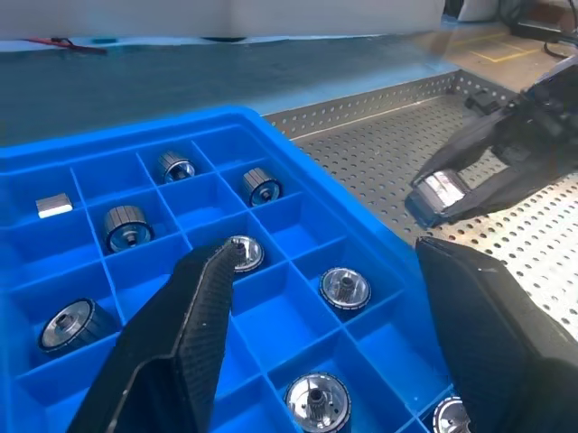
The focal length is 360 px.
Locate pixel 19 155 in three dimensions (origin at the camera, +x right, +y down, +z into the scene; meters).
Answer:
(-0.204, -0.048, 0.265)

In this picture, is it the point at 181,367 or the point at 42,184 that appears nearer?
the point at 181,367

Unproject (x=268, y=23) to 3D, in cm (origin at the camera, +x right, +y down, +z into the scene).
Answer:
(-3.7, -37.8, 67.9)

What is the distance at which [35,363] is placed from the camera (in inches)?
7.20

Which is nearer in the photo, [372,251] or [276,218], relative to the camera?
[372,251]

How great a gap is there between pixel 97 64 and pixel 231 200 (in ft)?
1.401

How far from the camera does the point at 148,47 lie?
611 mm

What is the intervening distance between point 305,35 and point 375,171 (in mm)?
483

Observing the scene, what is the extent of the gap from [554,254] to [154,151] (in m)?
0.372

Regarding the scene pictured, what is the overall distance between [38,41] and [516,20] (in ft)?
3.649

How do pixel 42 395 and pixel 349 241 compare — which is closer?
pixel 42 395

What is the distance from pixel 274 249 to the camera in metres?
0.241

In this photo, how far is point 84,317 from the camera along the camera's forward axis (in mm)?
192

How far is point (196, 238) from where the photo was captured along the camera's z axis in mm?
246

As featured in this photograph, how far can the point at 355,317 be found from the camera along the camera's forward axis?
0.739ft

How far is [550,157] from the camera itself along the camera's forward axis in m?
0.186

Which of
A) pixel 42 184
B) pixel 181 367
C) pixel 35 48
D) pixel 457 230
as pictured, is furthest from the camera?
pixel 35 48

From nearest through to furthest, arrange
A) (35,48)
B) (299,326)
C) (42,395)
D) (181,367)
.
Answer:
(181,367), (42,395), (299,326), (35,48)

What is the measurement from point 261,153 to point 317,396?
0.212 m

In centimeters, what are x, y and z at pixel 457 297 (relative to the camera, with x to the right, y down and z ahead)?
(3.9, 1.8, 8.0)

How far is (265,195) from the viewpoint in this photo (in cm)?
29.9

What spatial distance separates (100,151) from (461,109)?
506mm

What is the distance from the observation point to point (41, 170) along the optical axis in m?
0.271
